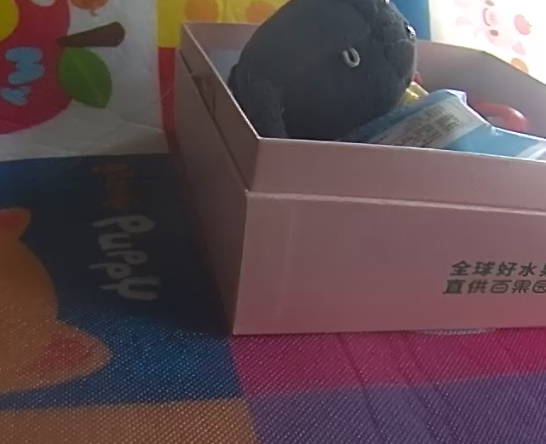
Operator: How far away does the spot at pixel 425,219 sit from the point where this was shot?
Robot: about 20.2 cm
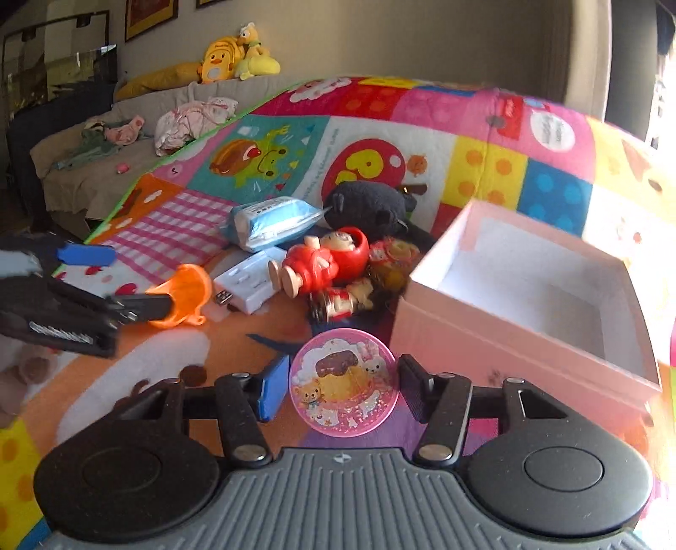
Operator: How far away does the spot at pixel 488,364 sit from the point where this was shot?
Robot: about 17.7 cm
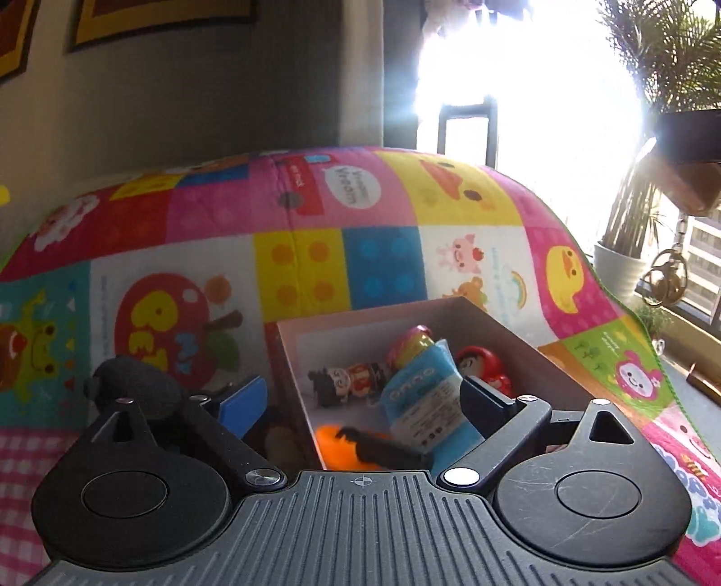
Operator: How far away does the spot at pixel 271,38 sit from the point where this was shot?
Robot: about 89.9 cm
